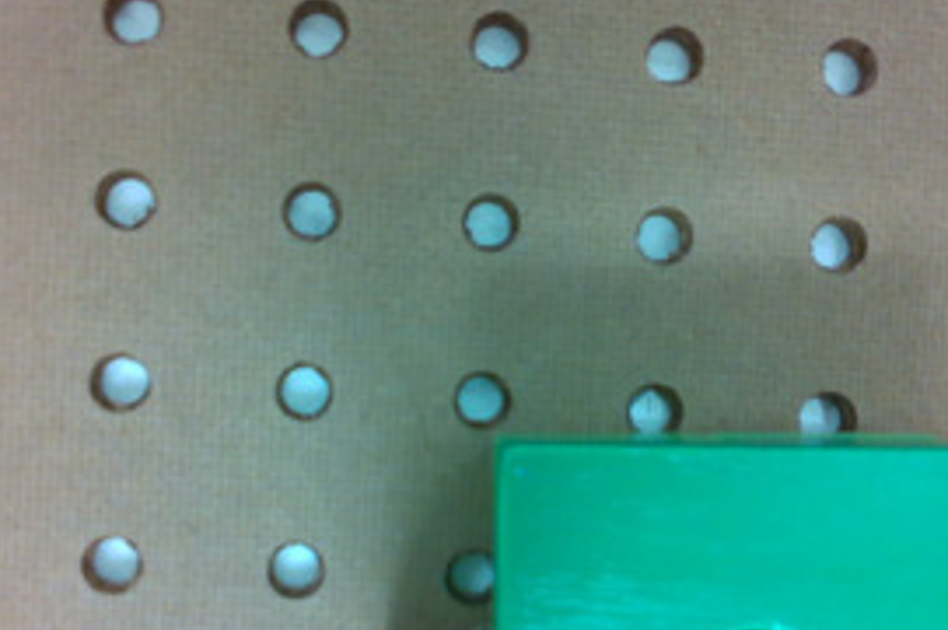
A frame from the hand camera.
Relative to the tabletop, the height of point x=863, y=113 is 0 mm.
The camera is 153 mm above the tabletop.
